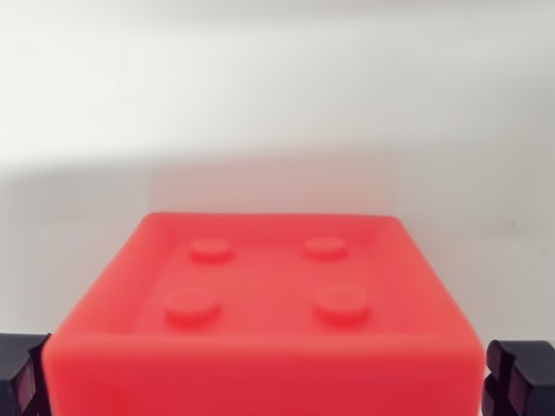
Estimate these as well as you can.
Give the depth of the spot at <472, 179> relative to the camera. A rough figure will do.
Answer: 11 cm.
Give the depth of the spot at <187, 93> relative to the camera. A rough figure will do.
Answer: 11 cm.
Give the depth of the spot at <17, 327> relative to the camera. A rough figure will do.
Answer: 12 cm.
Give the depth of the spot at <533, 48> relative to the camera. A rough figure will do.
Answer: 10 cm.
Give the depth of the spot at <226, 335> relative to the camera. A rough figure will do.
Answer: 7 cm.
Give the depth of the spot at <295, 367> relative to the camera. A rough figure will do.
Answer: 7 cm.
